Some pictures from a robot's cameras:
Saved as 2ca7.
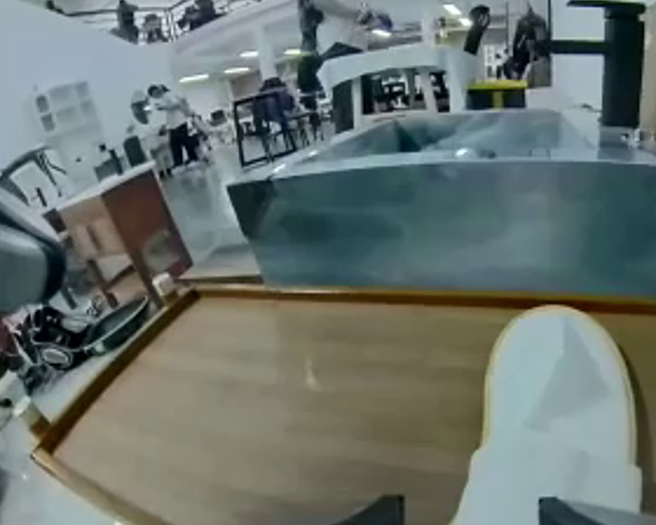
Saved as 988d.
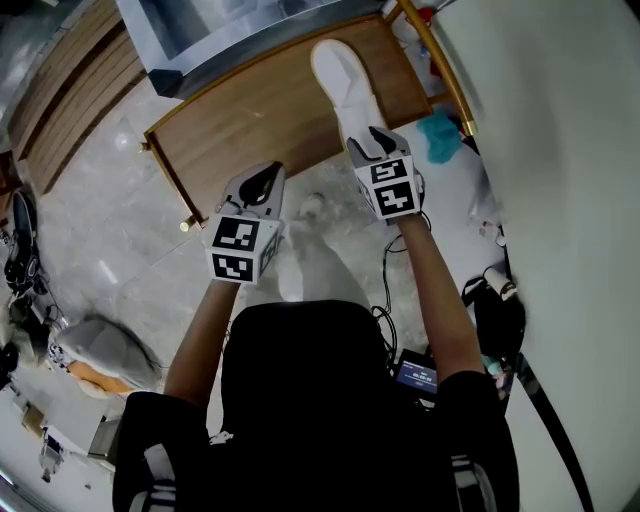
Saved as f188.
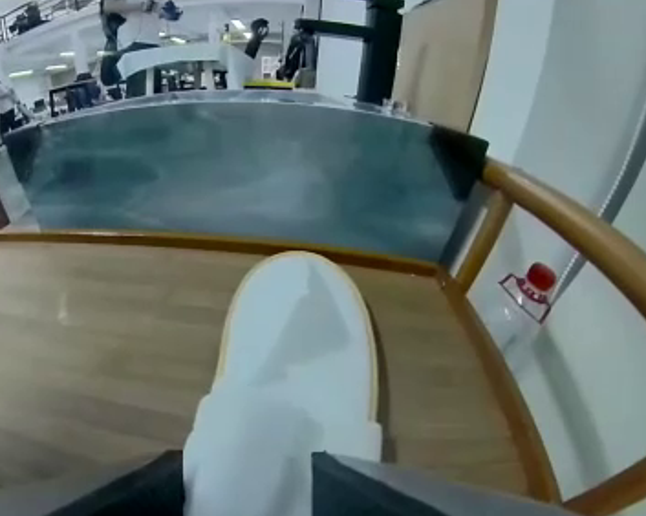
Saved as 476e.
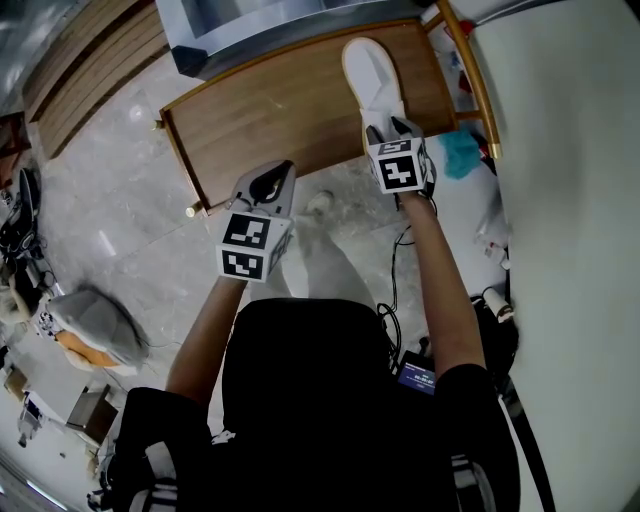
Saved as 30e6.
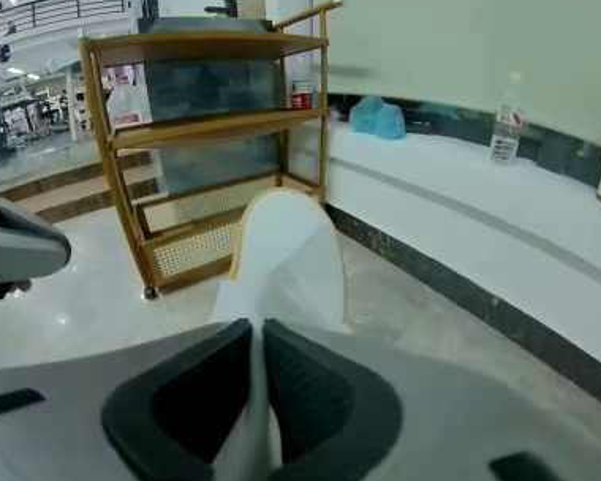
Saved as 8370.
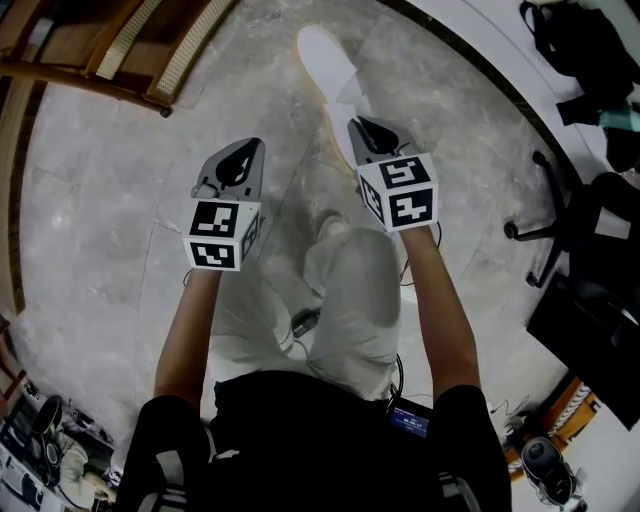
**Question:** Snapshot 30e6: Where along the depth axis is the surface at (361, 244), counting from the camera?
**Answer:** 36.2 inches.

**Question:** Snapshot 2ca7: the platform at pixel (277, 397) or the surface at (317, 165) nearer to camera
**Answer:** The platform at pixel (277, 397).

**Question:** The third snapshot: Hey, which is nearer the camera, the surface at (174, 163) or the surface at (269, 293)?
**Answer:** The surface at (269, 293).

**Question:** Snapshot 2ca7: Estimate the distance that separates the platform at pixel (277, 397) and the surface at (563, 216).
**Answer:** 12.0 inches.

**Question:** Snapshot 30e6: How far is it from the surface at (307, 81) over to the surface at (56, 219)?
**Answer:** 59.2 inches.

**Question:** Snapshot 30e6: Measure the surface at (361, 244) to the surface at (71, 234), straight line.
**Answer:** 52.5 inches.

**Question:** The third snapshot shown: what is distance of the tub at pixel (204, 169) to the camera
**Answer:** 10.0 inches.

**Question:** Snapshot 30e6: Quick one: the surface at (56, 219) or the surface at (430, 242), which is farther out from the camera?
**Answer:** The surface at (56, 219).

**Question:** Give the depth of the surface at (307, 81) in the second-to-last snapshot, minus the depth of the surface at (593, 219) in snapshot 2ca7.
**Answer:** 23.7 inches.

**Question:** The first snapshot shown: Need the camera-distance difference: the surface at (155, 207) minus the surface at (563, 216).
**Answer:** 83.6 inches.

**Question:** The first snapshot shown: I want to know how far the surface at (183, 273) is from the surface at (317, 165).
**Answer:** 86.2 inches.

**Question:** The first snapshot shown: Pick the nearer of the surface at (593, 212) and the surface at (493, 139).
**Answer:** The surface at (593, 212).

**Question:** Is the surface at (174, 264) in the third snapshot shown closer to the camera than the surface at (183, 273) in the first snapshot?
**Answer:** Yes.

